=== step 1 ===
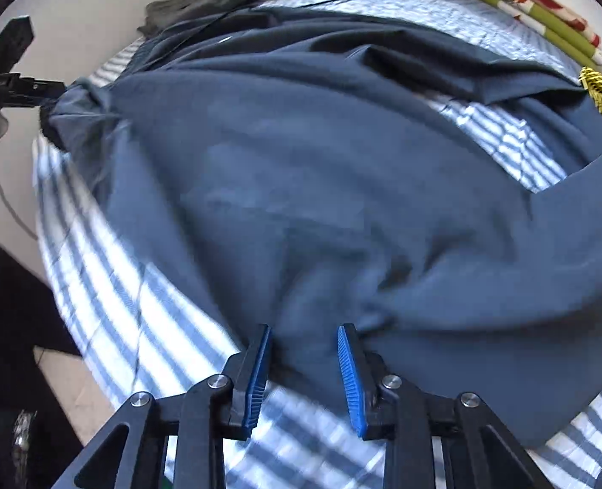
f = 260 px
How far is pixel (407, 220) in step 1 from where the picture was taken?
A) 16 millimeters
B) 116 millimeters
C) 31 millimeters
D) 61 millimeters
B)
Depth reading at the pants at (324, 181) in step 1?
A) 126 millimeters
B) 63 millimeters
A)
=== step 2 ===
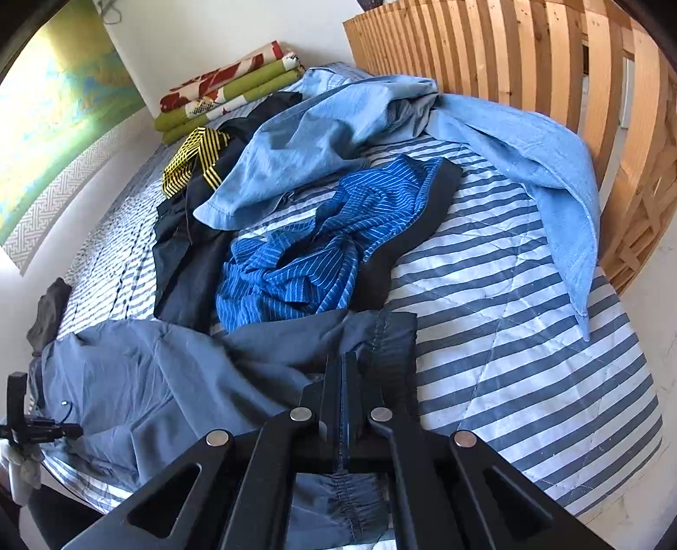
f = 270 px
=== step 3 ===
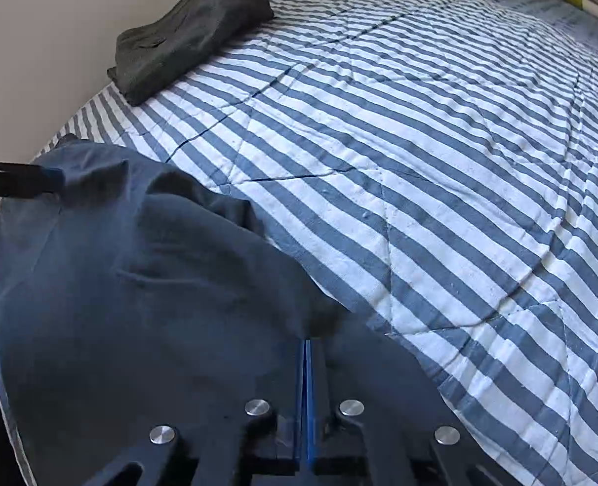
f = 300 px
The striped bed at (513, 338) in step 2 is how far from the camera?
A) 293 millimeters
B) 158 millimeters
B)
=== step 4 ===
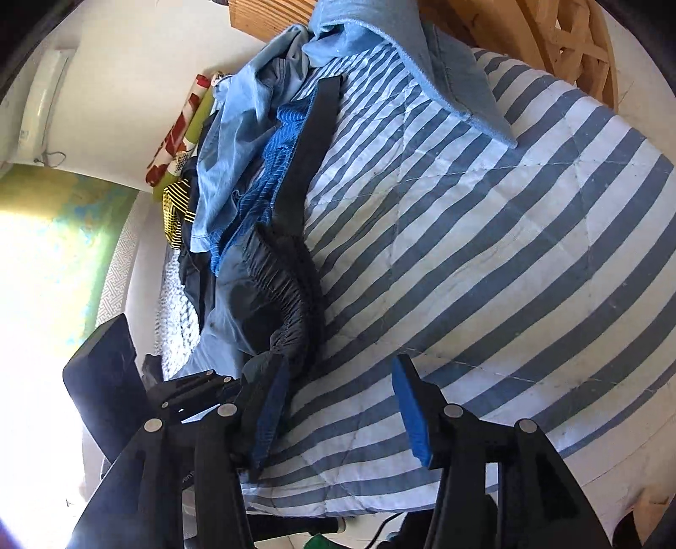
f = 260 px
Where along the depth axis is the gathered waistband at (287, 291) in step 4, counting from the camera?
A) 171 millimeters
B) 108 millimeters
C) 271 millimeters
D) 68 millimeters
A)
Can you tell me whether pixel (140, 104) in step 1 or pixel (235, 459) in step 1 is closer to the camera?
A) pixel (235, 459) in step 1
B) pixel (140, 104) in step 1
A)
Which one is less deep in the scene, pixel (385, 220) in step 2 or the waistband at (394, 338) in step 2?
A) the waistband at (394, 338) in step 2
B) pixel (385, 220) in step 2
A)
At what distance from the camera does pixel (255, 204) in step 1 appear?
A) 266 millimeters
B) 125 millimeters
B)
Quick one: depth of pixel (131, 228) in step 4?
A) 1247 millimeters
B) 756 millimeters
A)
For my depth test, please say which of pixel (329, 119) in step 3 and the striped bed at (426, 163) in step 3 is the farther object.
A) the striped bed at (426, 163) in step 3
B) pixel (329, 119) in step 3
B)
